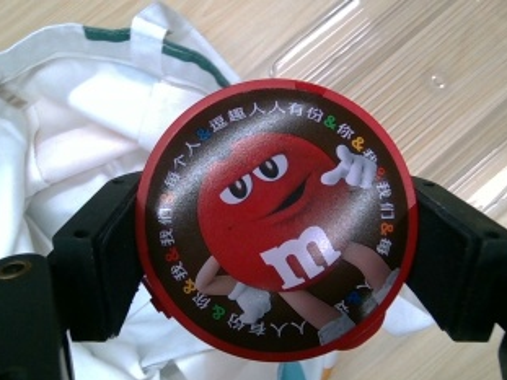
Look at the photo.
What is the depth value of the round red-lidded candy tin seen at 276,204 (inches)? About 3.3 inches
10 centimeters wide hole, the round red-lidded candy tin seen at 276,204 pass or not Yes
